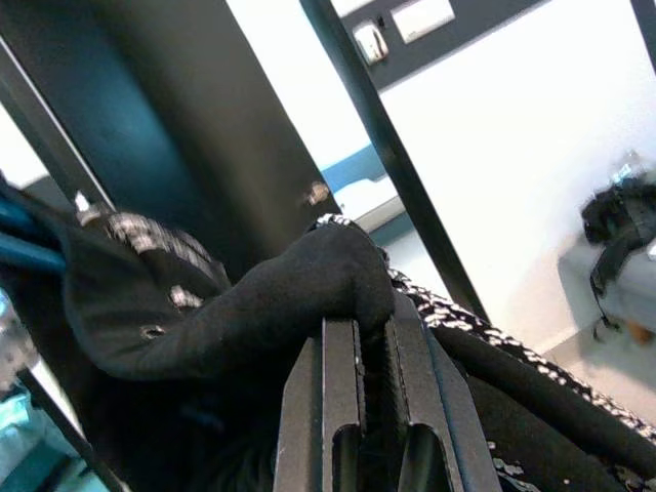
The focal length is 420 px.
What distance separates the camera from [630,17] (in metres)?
1.124

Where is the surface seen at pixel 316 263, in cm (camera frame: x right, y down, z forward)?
(-0.3, 0.5, 9.1)

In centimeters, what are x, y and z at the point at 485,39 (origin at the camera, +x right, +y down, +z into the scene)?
(39.9, -51.2, 106.7)

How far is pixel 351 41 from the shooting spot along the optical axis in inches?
41.01

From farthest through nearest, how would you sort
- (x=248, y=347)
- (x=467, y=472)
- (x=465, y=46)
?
(x=465, y=46) → (x=248, y=347) → (x=467, y=472)

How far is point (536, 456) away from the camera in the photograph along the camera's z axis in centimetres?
10.1

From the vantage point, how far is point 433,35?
104.4cm

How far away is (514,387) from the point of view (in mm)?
105

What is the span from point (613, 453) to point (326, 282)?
0.085 metres

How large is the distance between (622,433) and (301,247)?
0.090 m

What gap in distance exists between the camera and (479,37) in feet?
3.482

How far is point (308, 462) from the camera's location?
2.60 inches

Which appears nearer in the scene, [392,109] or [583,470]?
[583,470]

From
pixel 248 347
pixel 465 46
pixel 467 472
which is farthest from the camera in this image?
pixel 465 46

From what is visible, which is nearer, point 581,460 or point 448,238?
point 581,460

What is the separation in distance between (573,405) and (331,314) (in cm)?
6.4

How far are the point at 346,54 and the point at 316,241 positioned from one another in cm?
108.9

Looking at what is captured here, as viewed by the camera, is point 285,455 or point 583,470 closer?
point 285,455

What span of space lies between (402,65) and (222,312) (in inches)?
42.33

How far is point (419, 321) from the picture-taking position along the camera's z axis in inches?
3.39

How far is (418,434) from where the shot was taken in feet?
0.229

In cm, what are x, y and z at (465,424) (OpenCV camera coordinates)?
(2.2, 3.0, 6.8)

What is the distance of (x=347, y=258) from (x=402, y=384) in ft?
0.091
